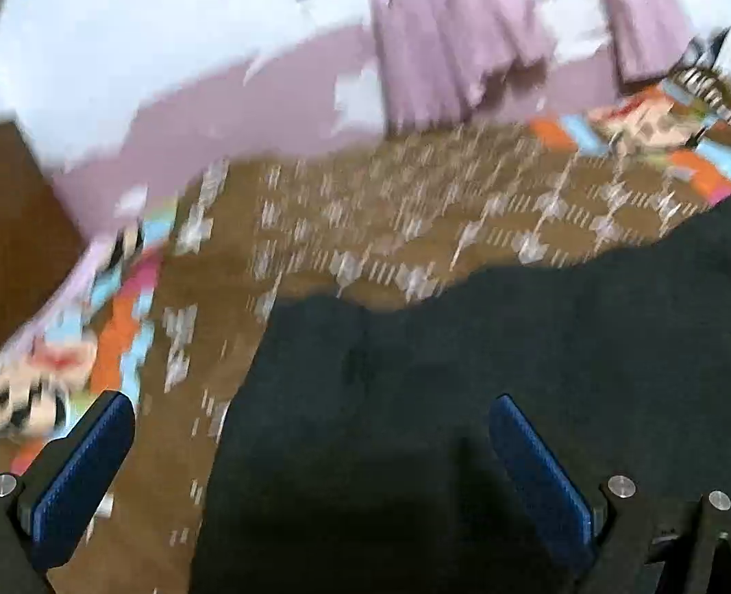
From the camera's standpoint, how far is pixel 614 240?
414 millimetres

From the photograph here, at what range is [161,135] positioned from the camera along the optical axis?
38.26 inches

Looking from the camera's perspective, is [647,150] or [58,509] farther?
[647,150]

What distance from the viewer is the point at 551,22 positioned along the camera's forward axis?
907mm

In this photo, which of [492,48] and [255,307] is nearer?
[255,307]

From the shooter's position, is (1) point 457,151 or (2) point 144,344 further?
(1) point 457,151

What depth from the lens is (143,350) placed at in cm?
52.5

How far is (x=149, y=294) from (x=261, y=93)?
0.62 metres

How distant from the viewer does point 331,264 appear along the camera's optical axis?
43.7 cm

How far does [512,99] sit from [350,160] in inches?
20.56

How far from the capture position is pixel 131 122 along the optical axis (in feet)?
3.08

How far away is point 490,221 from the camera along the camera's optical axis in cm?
47.8

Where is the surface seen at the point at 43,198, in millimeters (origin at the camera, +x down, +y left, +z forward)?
(-266, 879, 883)

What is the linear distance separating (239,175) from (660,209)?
2.415ft

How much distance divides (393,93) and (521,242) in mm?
684

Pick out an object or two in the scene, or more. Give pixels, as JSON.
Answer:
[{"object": "dark garment", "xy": [546, 395]}]

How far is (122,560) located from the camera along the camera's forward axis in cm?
21.4

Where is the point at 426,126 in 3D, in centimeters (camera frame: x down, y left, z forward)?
(-42.1, -16.1, 98.4)
